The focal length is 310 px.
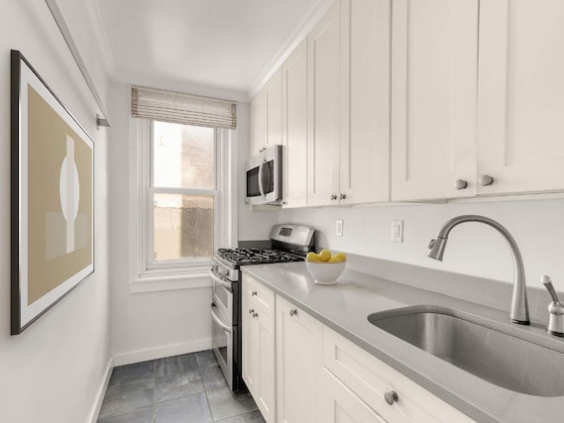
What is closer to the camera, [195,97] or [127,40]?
[127,40]

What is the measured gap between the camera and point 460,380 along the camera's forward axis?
67 centimetres

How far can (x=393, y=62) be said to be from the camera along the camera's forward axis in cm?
124

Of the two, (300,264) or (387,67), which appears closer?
(387,67)

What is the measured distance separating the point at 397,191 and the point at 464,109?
0.37 meters

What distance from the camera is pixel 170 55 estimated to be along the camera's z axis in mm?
2307

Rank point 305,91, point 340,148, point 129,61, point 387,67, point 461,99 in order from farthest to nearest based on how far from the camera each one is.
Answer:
point 129,61 → point 305,91 → point 340,148 → point 387,67 → point 461,99

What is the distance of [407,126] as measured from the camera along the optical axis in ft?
3.86

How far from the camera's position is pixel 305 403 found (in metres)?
1.32

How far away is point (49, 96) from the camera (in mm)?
1065

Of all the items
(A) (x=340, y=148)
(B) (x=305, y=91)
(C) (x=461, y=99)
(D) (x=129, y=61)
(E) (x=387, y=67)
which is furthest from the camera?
(D) (x=129, y=61)

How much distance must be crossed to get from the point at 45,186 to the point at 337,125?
1.26 m

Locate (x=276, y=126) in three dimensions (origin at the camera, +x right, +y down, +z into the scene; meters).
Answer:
(-0.05, -0.65, 2.38)

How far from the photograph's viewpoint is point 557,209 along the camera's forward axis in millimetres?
1018

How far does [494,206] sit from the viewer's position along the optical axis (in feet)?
3.96

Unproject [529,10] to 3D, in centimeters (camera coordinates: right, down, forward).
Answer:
(63, -51, 79)

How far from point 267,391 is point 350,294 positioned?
79 cm

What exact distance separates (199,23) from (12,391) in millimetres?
1958

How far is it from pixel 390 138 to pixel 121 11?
169 cm

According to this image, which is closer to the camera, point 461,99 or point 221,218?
point 461,99

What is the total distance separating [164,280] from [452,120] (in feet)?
8.38

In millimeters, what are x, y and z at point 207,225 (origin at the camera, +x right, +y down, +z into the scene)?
(-727, 136, 3068)

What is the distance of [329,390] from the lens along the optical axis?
1.13m
